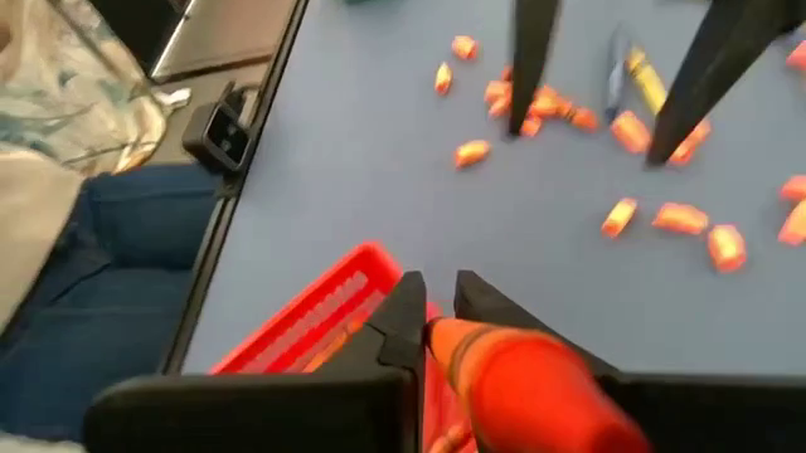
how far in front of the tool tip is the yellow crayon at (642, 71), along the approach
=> 21.5 cm
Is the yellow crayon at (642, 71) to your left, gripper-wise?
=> no
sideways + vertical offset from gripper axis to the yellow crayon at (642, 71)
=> 16.1 cm to the right, 5.7 cm up
